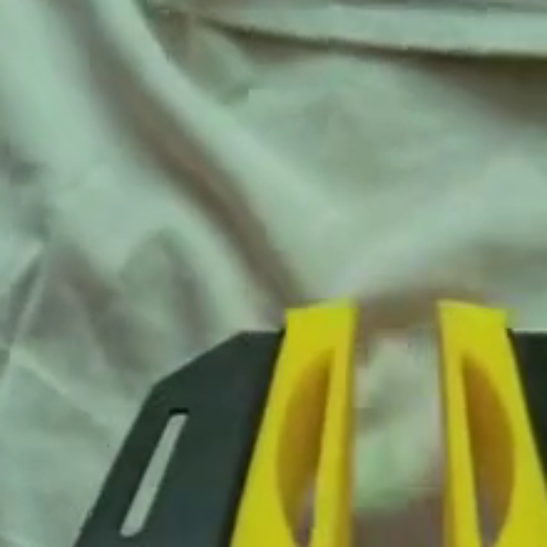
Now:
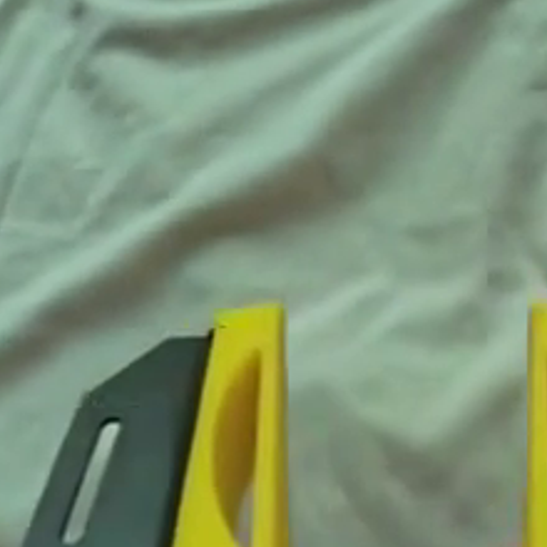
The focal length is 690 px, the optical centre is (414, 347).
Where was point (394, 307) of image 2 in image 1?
out of view
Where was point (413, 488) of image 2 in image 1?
out of view
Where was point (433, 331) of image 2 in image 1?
out of view
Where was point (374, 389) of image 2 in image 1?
out of view
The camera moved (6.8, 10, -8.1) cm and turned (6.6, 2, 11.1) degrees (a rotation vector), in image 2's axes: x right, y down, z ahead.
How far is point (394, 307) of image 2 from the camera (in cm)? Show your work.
In image 1: out of view, so can't triangulate
Estimated depth ≈ 26.8 cm
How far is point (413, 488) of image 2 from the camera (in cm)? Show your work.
In image 1: out of view, so can't triangulate
Estimated depth ≈ 24.7 cm
